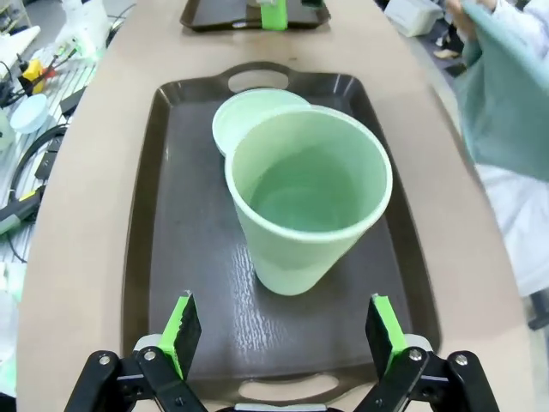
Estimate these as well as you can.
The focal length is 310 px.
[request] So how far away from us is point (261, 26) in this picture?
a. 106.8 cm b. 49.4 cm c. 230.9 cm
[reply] b
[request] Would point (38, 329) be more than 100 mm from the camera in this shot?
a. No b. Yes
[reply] b
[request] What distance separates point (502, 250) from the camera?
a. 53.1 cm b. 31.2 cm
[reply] b
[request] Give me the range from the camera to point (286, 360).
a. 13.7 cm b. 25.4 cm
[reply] b
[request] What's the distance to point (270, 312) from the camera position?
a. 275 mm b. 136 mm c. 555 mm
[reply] a
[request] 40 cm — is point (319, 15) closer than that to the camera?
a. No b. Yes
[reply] a
